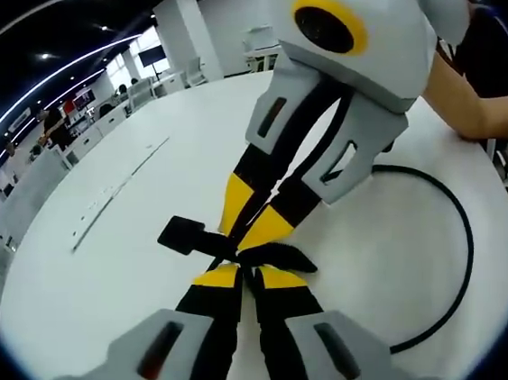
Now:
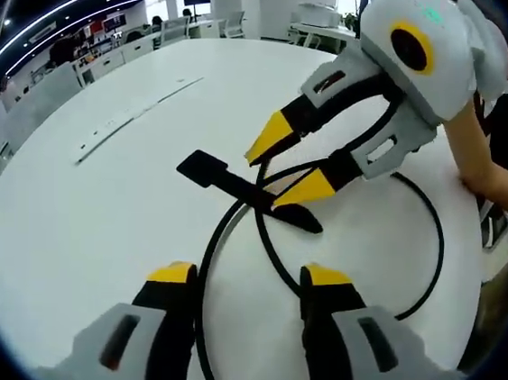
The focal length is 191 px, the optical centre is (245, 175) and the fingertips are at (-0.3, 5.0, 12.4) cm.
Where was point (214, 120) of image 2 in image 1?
[185, 179]
